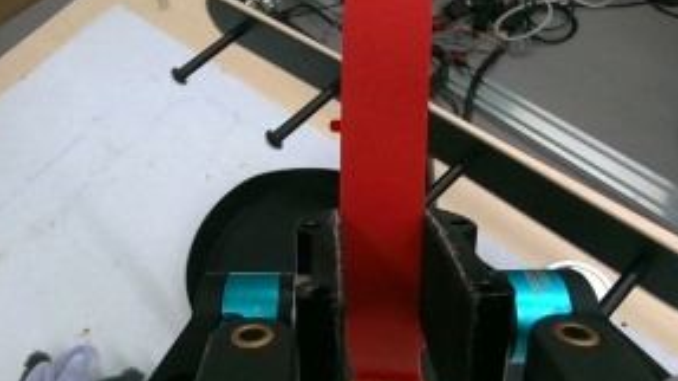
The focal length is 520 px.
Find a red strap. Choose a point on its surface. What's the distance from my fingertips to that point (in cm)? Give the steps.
Where the fingertips would meet: at (368, 263), depth ≈ 11.2 cm
Red strap: at (388, 3), depth ≈ 8.9 cm
Ahead = object depth - fingertip depth = 8.9 - 11.2 = -2.3 cm
Right of the fingertips ≈ 0.2 cm
Down from the fingertips ≈ -4.7 cm
Straight-line distance = sqrt(ahead^2 + right^2 + down^2) = sqrt((-2.3)^2 + 0.2^2 + (-4.7)^2) = 5.2 cm
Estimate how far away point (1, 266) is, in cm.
43.8
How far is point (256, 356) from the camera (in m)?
0.066
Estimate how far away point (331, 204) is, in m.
0.401
